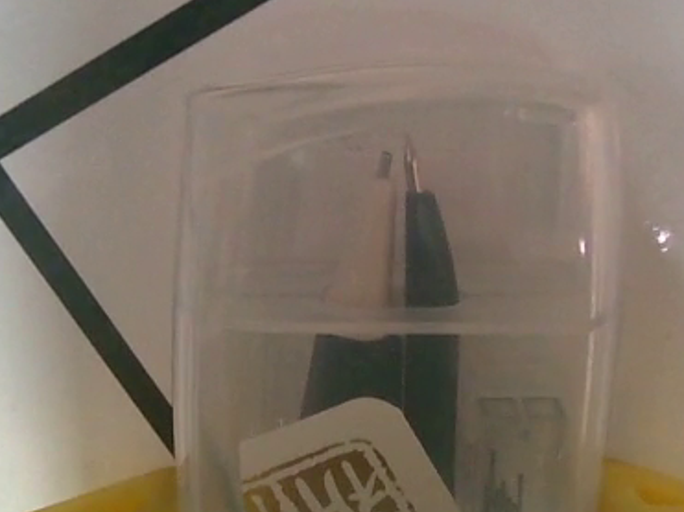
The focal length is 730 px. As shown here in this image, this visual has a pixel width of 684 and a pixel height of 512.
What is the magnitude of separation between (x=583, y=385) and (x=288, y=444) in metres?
0.035

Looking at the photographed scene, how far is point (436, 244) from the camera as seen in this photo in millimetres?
81

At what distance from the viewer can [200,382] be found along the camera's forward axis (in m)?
0.085

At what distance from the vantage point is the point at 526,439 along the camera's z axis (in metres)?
0.082

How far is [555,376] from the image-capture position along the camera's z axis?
0.272 feet

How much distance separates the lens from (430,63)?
0.077m

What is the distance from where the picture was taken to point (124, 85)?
0.079 m

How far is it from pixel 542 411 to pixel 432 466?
1.5 cm

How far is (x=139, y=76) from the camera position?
0.079 meters

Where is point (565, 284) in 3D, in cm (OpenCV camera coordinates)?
(2.6, 0.3, 8.3)

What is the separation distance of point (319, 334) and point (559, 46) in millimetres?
40

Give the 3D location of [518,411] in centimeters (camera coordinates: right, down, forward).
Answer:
(2.0, 1.8, 8.2)

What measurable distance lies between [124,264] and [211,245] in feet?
0.036

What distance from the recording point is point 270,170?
0.266 feet

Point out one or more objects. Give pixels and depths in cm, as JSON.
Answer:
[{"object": "box", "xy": [391, 341], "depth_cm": 8.0}]
